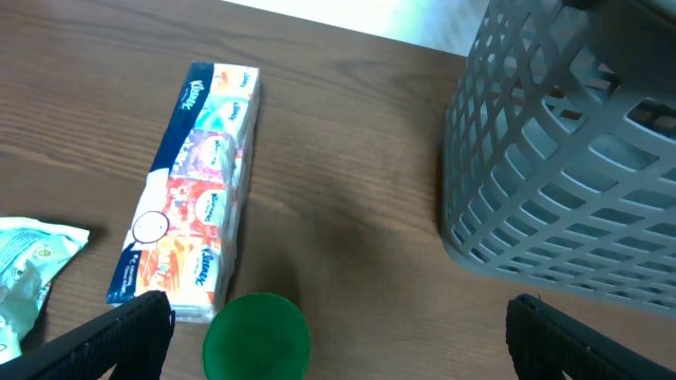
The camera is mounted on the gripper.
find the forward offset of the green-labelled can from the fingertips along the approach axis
About 77 mm.
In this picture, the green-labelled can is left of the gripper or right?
Left.
